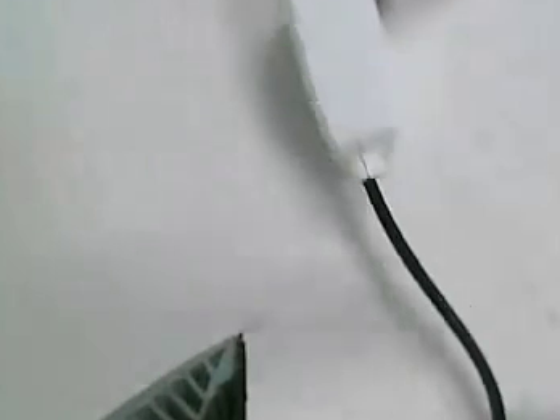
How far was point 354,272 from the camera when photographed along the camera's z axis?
0.611 feet

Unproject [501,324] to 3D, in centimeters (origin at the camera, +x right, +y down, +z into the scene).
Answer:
(5.4, 2.8, 18.0)

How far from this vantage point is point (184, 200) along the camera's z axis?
0.192m

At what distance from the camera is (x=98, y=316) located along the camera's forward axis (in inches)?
7.78

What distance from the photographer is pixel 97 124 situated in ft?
0.638

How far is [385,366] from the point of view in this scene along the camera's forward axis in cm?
19.0

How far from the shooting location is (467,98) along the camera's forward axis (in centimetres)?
17.8

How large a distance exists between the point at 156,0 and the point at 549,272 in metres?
0.121

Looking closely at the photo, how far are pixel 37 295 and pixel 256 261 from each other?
0.204ft

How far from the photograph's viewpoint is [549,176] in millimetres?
181

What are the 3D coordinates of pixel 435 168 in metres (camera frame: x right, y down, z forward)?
(0.039, -0.011, 0.184)

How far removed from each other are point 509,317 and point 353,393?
44 mm

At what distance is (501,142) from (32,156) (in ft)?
0.402

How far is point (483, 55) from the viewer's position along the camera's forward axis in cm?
17.7

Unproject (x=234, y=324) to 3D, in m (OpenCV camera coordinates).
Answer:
(-0.012, 0.030, 0.193)

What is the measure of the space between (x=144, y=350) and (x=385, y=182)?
0.257ft

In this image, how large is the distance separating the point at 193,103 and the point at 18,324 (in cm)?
7.9

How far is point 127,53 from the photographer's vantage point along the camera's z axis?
0.629ft
